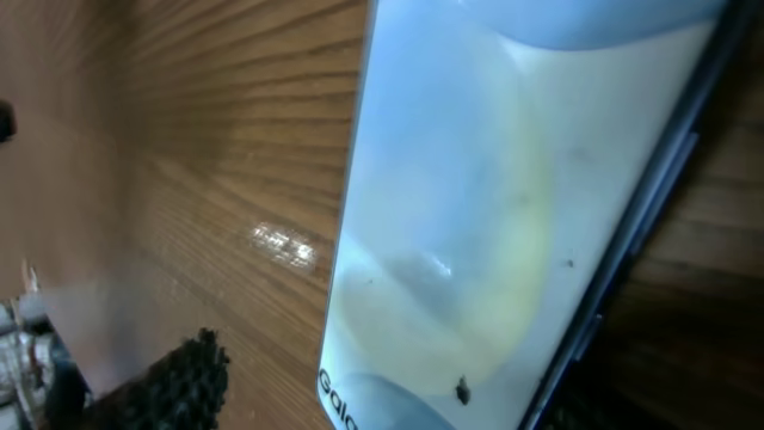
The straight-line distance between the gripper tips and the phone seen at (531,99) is 6.7 centimeters.
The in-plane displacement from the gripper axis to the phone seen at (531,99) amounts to 3.0 centimeters right and 6.0 centimeters up.
